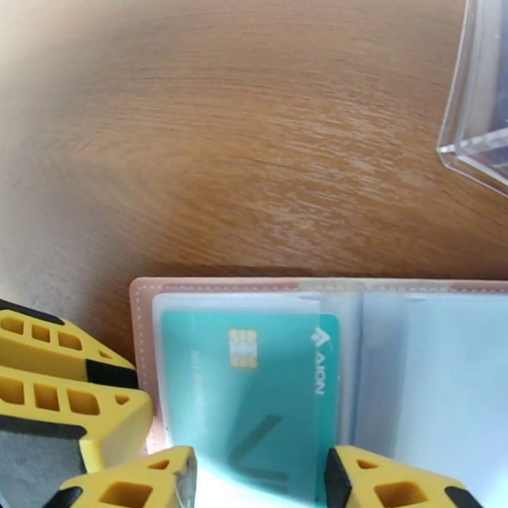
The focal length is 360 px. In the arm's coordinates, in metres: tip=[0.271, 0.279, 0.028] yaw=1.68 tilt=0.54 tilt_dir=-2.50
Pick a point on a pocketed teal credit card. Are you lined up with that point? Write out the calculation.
Pocketed teal credit card: at (255, 401)
Going straight down, the gripper lands at: (288, 441)
Gap right in the image ≈ -0.011 m
Gap up in the image ≈ 0.012 m
Image right, in the arm's axes = (cos(yaw), sin(yaw)) = (cos(1.68), sin(1.68)) = (-0.109, 0.994)
Image up, in the arm's axes = (-sin(yaw), cos(yaw)) = (-0.994, -0.109)
Move = gap right × image right + gap up × image up = -0.011 × (-0.109, 0.994) + 0.012 × (-0.994, -0.109) = (-0.011, -0.012) m
Target = tip + move = (0.271, 0.279) + (-0.011, -0.012) = (0.260, 0.267) m
Length of the move = √((-0.011)² + (-0.012)²) = 0.016 m
Lined up (within 0.02 m)? 0.016 < 0.02, so yes
